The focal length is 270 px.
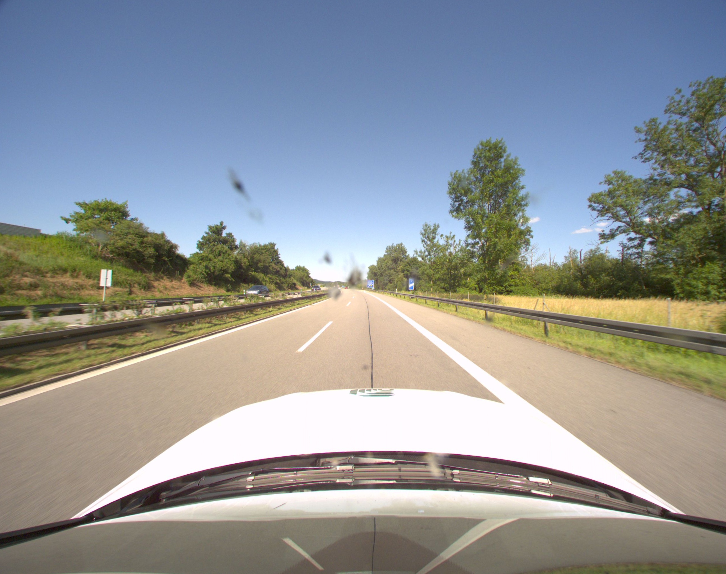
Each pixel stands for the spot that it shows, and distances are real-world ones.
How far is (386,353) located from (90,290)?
95.9ft

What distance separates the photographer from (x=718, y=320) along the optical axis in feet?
23.6

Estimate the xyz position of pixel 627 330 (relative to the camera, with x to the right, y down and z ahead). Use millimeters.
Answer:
(5041, 871, 5273)

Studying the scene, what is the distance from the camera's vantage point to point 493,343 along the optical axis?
6911mm

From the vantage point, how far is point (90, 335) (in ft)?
19.3

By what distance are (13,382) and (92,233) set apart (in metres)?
34.2

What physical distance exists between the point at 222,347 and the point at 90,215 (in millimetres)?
37866

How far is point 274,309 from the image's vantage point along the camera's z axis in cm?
1747

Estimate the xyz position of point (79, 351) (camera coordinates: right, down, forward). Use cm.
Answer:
(-627, 142, 591)

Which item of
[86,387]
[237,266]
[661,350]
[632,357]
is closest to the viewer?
[86,387]

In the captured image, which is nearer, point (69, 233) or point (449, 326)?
point (449, 326)

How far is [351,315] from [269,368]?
9685mm

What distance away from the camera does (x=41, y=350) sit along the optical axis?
5.56 metres

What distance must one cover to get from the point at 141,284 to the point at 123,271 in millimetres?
2015

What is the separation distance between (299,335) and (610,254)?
72.2 metres

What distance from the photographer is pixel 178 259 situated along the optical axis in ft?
135

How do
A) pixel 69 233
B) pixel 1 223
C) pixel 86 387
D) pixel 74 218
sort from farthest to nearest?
pixel 74 218 > pixel 69 233 > pixel 1 223 > pixel 86 387

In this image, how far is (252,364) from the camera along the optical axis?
18.1 ft

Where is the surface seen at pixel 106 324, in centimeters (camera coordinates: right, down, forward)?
(-599, 87, 622)

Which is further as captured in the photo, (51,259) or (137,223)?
(137,223)

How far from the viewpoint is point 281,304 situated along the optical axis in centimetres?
2025

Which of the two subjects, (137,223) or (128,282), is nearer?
(128,282)

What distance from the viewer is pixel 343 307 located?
21.0 metres
